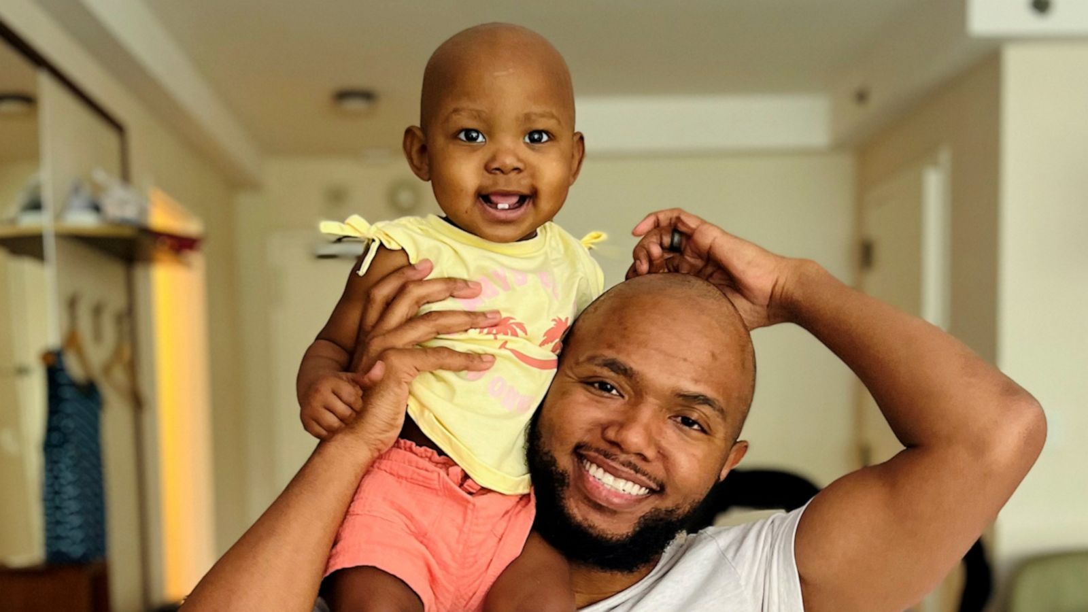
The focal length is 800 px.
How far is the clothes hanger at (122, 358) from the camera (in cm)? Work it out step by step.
Edge pixels: (123, 309), (133, 409)
Actual size ≈ 38.2 cm
Size in pixels = √((133 − 123)² + (409 − 309)²) = 100 px
Depth = focal length × actual size ÷ size in pixels = 800 × 38.2 ÷ 100 = 305.6 cm
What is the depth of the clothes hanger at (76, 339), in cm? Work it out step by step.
Edge pixels: (71, 293), (89, 383)
Actual size ≈ 29.0 cm
Size in pixels = √((89 − 71)² + (383 − 293)²) = 92 px
Depth = focal length × actual size ÷ size in pixels = 800 × 29.0 ÷ 92 = 252.2 cm
